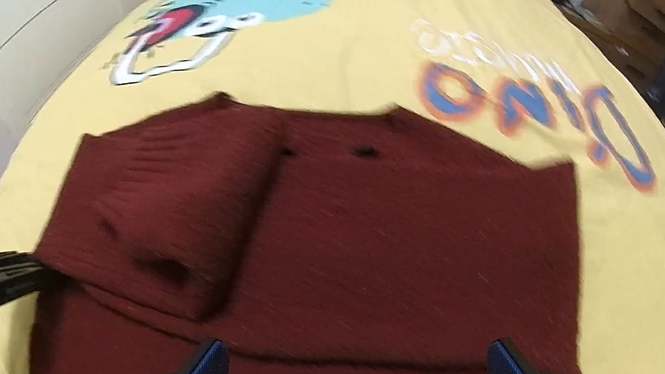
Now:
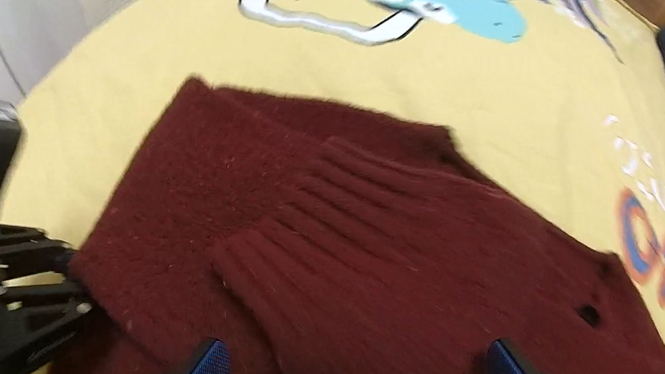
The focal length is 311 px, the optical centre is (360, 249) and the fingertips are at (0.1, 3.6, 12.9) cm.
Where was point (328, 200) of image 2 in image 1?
[144, 158]
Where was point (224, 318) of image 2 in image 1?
[104, 236]
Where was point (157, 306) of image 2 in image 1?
[76, 253]
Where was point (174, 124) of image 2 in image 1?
[73, 162]
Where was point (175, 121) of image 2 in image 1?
[74, 160]
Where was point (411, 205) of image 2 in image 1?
[187, 139]
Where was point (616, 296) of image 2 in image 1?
[406, 134]
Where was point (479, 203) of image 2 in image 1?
[229, 119]
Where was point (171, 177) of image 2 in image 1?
[75, 188]
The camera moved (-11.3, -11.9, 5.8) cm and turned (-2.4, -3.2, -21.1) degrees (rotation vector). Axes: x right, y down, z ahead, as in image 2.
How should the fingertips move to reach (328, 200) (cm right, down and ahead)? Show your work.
Match in image 1: (144, 158)
Lens distortion: too large to triangulate
Estimated depth ≈ 15.9 cm
Right of the camera = (x − centre x) × depth / focal length = (328 − 360) × 15.9 / 311 = -1.6 cm
Down from the camera = (y − centre y) × depth / focal length = (200 − 249) × 15.9 / 311 = -2.5 cm
From the fingertips = (right, down, depth) − fingertips = (-1.6, -2.5, 15.9) − (0.1, 3.6, 12.9) = (-1.7, -6.1, 3.0) cm
Between the fingers? no
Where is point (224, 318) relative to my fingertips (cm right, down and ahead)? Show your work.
Match in image 1: (104, 236)
Lens distortion: too large to triangulate
Estimated depth ≈ 13.7 cm
Right of the camera ≈ -6.5 cm
Down from the camera ≈ 3.3 cm
From the fingertips = (right, down, depth) − fingertips = (-6.5, 3.3, 13.7) − (0.1, 3.6, 12.9) = (-6.6, -0.3, 0.8) cm
Between the fingers? no
